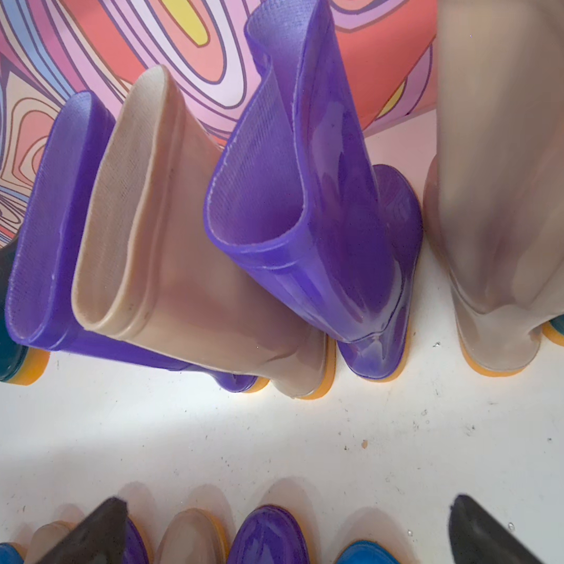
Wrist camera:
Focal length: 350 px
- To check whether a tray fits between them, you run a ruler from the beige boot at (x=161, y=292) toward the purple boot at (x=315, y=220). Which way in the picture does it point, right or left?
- Right
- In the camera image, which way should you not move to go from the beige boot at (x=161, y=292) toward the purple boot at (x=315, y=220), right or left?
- Left
